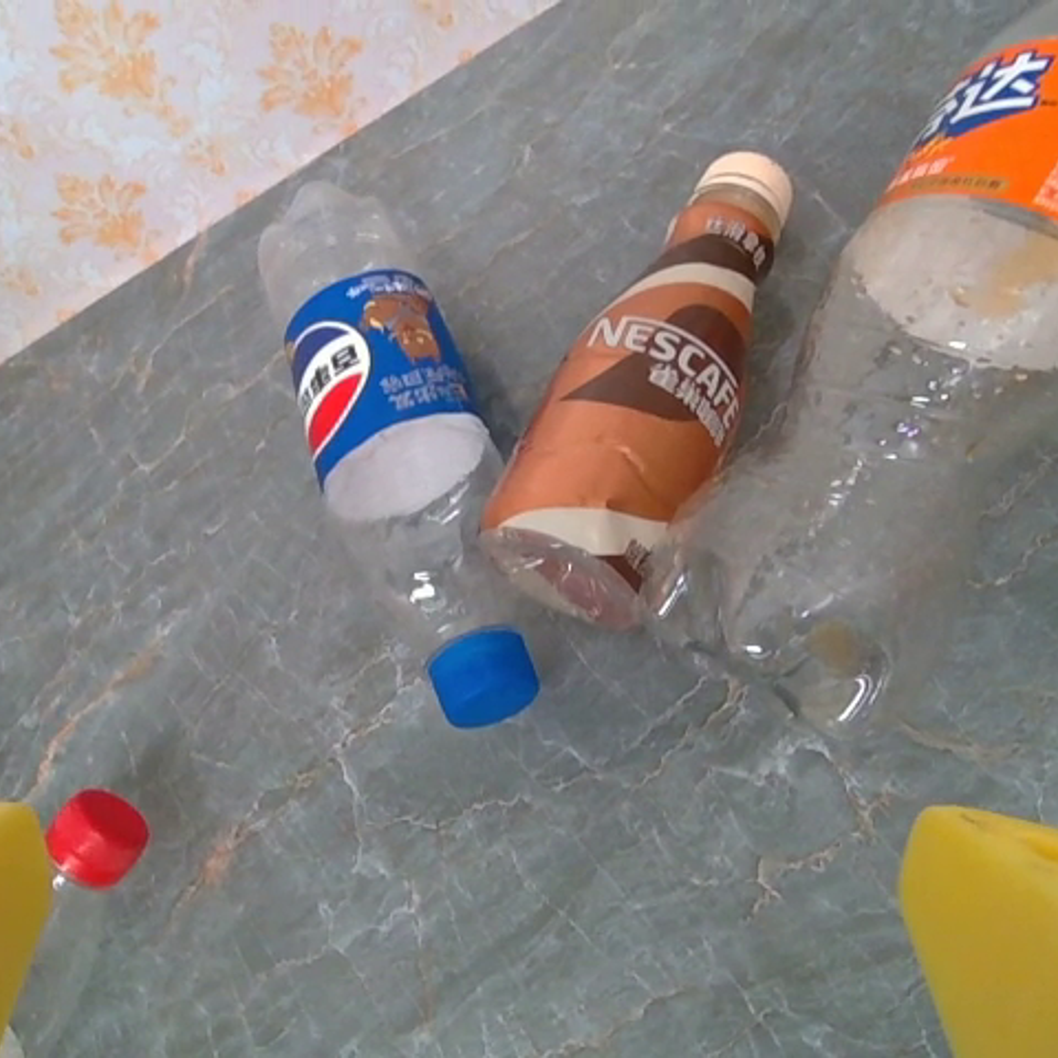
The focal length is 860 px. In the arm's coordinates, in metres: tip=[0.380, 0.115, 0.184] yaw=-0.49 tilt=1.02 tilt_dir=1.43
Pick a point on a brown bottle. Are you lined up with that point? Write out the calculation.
Brown bottle: at (631, 428)
Spot straight below the gripper: (782, 911)
Error right in the picture: about -0.009 m
Error up in the picture: about 0.117 m
Picture right, in the arm's axes = (cos(yaw), sin(yaw)) = (cos(-0.49), sin(-0.49)) = (0.882, -0.471)
Picture up, in the arm's axes = (-sin(yaw), cos(yaw)) = (0.471, 0.882)
Move = error right * picture right + error up * picture up = -0.009 * (0.882, -0.471) + 0.117 * (0.471, 0.882) = (0.047, 0.107) m
Goal = tip + move = (0.380, 0.115) + (0.047, 0.107) = (0.427, 0.222) m
Distance to move = sqrt(0.047^2 + 0.107^2) = 0.117 m
Lined up (within 0.02 m)? 0.117 >= 0.02, so no
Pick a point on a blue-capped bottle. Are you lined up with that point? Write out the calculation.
Blue-capped bottle: at (406, 457)
Spot straight below the gripper: (782, 911)
Error right in the picture: about -0.084 m
Error up in the picture: about 0.133 m
Picture right, in the arm's axes = (cos(yaw), sin(yaw)) = (cos(-0.49), sin(-0.49)) = (0.882, -0.471)
Picture up, in the arm's axes = (-sin(yaw), cos(yaw)) = (0.471, 0.882)
Move = error right * picture right + error up * picture up = -0.084 * (0.882, -0.471) + 0.133 * (0.471, 0.882) = (-0.011, 0.157) m
Goal = tip + move = (0.380, 0.115) + (-0.011, 0.157) = (0.369, 0.272) m
Distance to move = sqrt((-0.011)^2 + 0.157^2) = 0.157 m
Lined up (within 0.02 m)? 0.157 >= 0.02, so no
